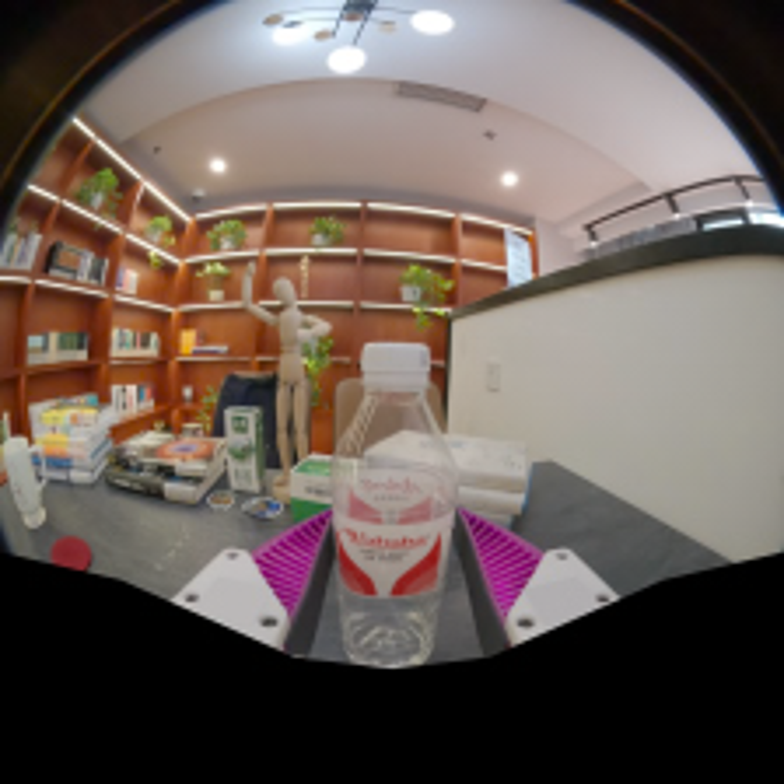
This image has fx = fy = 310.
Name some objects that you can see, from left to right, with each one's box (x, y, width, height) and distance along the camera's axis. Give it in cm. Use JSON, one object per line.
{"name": "wooden bookshelf", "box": [0, 122, 508, 330], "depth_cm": 215.6}
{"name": "green potted plant", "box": [196, 262, 35, 39], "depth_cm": 211.0}
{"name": "green potted plant", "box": [206, 220, 39, 32], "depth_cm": 200.2}
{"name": "green and white box", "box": [224, 406, 42, 88], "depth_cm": 41.9}
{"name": "wooden mannequin figure", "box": [242, 262, 90, 242], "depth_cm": 41.2}
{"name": "green and white box", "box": [290, 455, 42, 67], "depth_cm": 35.1}
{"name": "green potted plant", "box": [301, 336, 31, 70], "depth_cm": 218.9}
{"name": "green potted plant", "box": [308, 217, 38, 31], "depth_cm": 212.1}
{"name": "white plastic bottle", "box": [332, 343, 126, 325], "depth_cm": 12.2}
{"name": "stacked book", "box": [368, 430, 160, 95], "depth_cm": 36.6}

